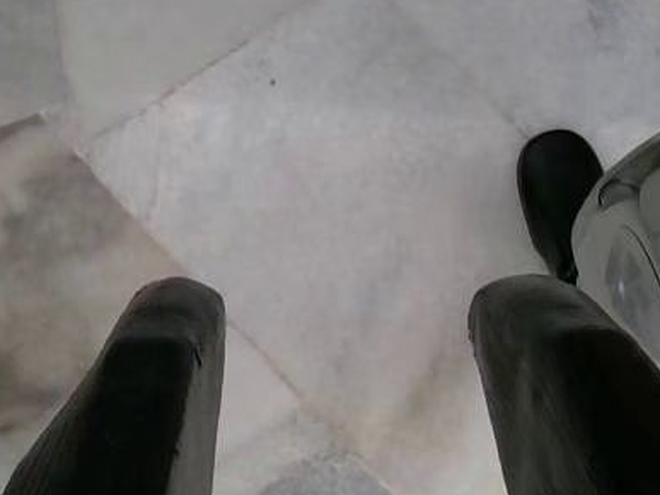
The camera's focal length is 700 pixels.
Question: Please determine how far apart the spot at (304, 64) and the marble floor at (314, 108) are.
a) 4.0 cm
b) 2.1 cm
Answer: a) 4.0 cm

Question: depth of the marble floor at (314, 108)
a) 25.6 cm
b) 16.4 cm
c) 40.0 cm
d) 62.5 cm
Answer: d) 62.5 cm

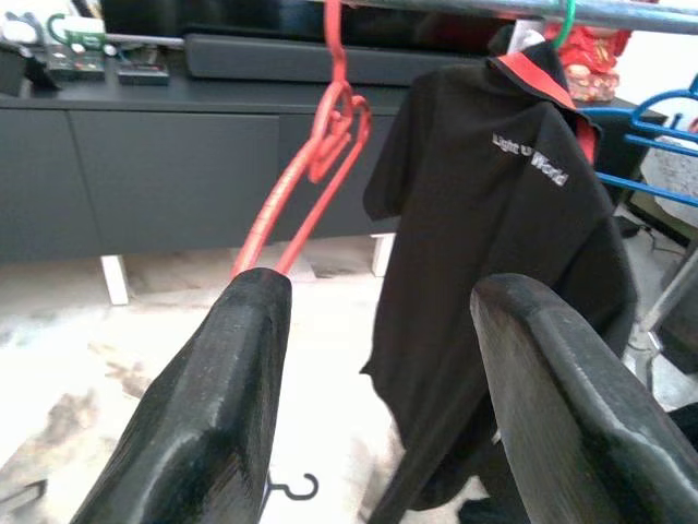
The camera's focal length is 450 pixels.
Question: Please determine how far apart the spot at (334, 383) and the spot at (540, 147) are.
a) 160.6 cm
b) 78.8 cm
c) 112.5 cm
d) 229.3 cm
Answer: b) 78.8 cm

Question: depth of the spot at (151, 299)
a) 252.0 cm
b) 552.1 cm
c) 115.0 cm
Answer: c) 115.0 cm

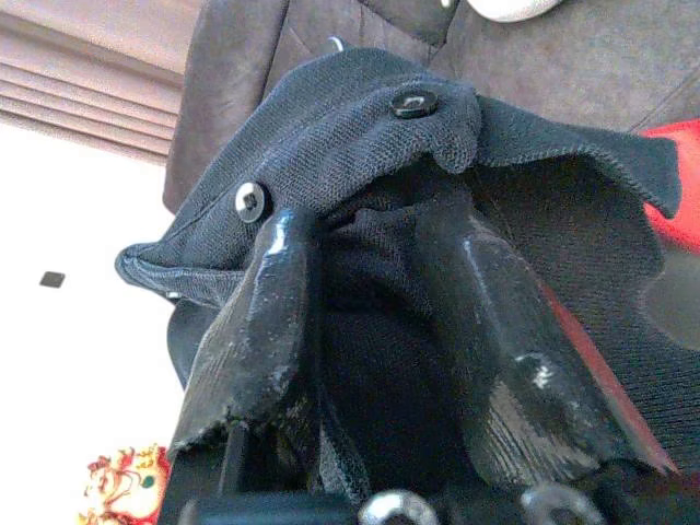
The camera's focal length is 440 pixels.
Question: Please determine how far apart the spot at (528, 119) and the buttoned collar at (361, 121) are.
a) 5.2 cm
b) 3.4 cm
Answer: b) 3.4 cm

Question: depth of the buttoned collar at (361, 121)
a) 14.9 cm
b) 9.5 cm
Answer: b) 9.5 cm

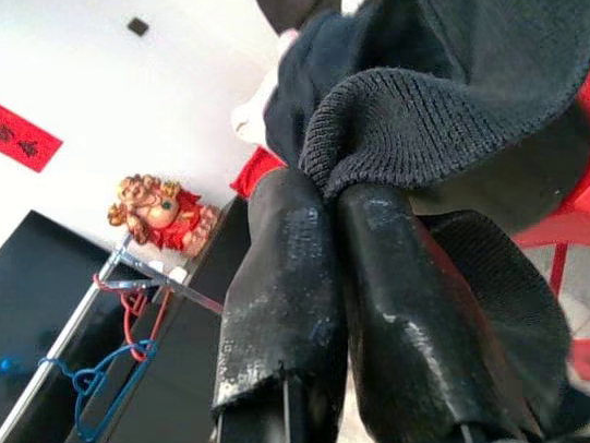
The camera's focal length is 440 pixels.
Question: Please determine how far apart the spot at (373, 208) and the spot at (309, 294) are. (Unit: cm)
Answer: 1.9 cm

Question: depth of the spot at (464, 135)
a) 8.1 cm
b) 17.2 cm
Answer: a) 8.1 cm

